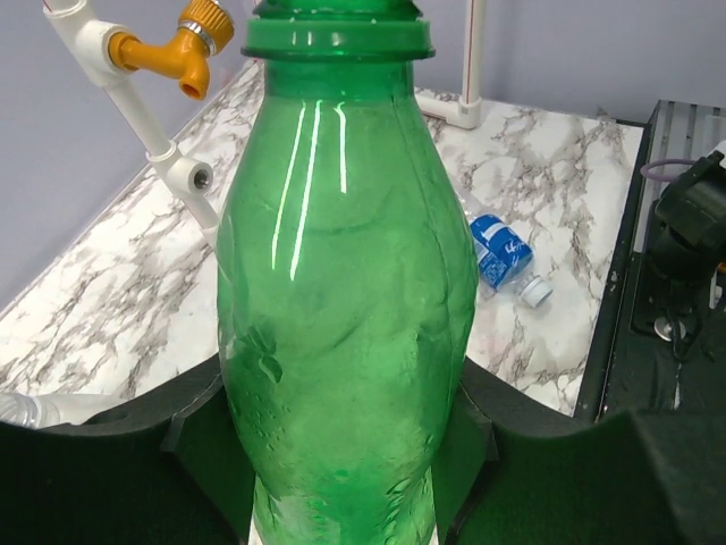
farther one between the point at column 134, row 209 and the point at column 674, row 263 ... point at column 134, row 209
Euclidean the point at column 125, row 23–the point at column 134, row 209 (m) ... 0.272
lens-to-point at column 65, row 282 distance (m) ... 0.622
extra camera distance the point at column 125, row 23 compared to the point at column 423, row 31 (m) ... 0.579
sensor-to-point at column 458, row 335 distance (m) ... 0.088
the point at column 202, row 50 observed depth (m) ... 0.343
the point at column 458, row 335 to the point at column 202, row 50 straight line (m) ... 0.349
